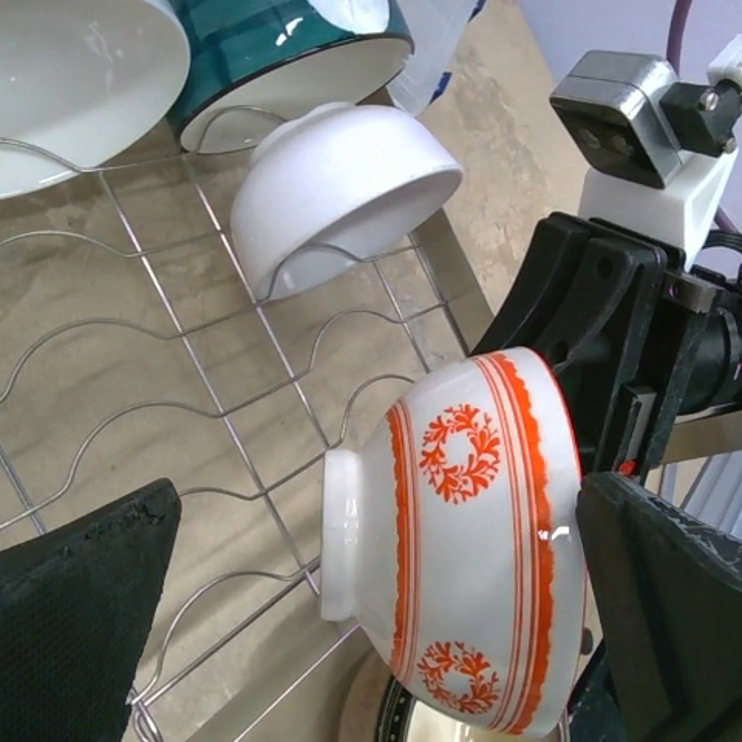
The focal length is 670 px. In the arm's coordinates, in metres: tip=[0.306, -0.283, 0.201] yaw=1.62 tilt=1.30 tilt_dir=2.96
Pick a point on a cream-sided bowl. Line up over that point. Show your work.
Cream-sided bowl: at (453, 549)
Going straight down, the gripper lands at: (114, 563)
Error right in the image ≈ 0.022 m
Error up in the image ≈ -0.011 m (measured in the arm's xy plane; from this camera angle, the point appears above the landing spot)
Image right, in the arm's axes = (cos(yaw), sin(yaw)) = (cos(1.62), sin(1.62)) = (-0.049, 0.999)
Image up, in the arm's axes = (-sin(yaw), cos(yaw)) = (-0.999, -0.049)
Move = error right × image right + error up × image up = 0.022 × (-0.049, 0.999) + (-0.011) × (-0.999, -0.049) = (0.010, 0.023) m
New position = tip + move = (0.306, -0.283) + (0.010, 0.023) = (0.316, -0.260) m
Length of the move = √(0.010² + 0.023²) = 0.025 m
Already lined up (within 0.02 m)? 0.025 ≥ 0.02, so no
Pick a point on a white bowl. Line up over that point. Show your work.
White bowl: at (353, 176)
Going straight down, the gripper lands at: (114, 563)
Error right in the image ≈ 0.025 m
Error up in the image ≈ 0.135 m
Image right, in the arm's axes = (cos(yaw), sin(yaw)) = (cos(1.62), sin(1.62)) = (-0.049, 0.999)
Image up, in the arm's axes = (-sin(yaw), cos(yaw)) = (-0.999, -0.049)
Move = error right × image right + error up × image up = 0.025 × (-0.049, 0.999) + 0.135 × (-0.999, -0.049) = (-0.136, 0.018) m
New position = tip + move = (0.306, -0.283) + (-0.136, 0.018) = (0.170, -0.265) m
Length of the move = √((-0.136)² + 0.018²) = 0.137 m
Already lined up (within 0.02 m)? 0.137 ≥ 0.02, so no
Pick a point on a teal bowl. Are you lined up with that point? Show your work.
Teal bowl: at (289, 54)
Going straight down, the gripper lands at: (114, 563)
Error right in the image ≈ -0.009 m (measured in the arm's xy plane; from this camera angle, the point appears right of the landing spot)
Error up in the image ≈ 0.173 m
Image right, in the arm's axes = (cos(yaw), sin(yaw)) = (cos(1.62), sin(1.62)) = (-0.049, 0.999)
Image up, in the arm's axes = (-sin(yaw), cos(yaw)) = (-0.999, -0.049)
Move = error right × image right + error up × image up = -0.009 × (-0.049, 0.999) + 0.173 × (-0.999, -0.049) = (-0.172, -0.017) m
New position = tip + move = (0.306, -0.283) + (-0.172, -0.017) = (0.134, -0.300) m
Length of the move = √((-0.172)² + (-0.017)²) = 0.173 m
Lined up (within 0.02 m)? 0.173 ≥ 0.02, so no
